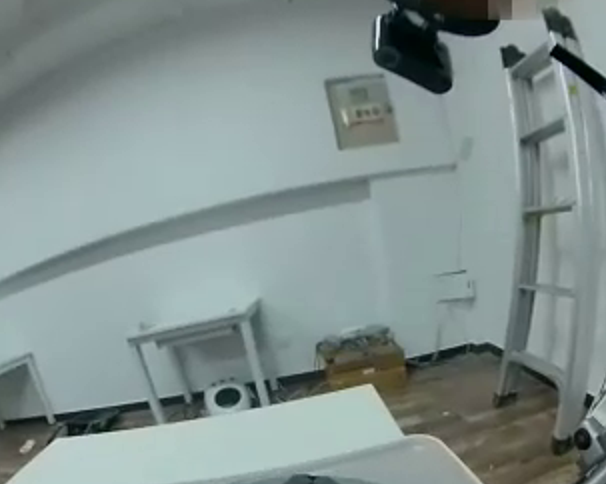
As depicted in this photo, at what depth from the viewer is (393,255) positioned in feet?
7.146

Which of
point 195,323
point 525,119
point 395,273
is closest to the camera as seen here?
point 525,119

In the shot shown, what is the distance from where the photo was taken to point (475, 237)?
6.626 feet

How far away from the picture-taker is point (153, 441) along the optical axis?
1.197 ft

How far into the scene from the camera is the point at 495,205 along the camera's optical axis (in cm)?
179.2

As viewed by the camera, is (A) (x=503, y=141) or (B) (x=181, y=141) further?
(B) (x=181, y=141)

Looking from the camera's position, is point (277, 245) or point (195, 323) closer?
point (195, 323)

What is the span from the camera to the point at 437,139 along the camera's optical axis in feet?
7.225

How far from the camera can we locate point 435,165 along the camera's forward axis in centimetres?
220.6

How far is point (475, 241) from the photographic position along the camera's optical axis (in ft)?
6.658

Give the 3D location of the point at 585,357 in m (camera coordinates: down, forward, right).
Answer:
(0.376, 0.866, 1.116)

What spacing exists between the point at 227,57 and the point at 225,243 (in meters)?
1.403

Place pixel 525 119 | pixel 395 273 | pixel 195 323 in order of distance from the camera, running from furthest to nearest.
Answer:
pixel 395 273 → pixel 195 323 → pixel 525 119

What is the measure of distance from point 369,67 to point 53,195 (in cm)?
261.1

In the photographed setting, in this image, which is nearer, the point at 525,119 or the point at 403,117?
the point at 525,119

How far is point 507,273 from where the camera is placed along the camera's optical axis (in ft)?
5.601

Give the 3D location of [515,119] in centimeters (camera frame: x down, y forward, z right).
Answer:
(-64.1, 129.8, 98.7)

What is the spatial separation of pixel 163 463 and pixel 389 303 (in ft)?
6.692

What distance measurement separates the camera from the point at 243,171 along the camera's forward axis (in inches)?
86.30

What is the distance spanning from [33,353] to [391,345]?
10.366 ft

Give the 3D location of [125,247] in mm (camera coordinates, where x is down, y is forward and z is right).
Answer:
(-16, 2216, -1379)

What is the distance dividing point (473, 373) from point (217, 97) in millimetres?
2677

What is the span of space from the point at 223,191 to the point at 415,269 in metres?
1.493
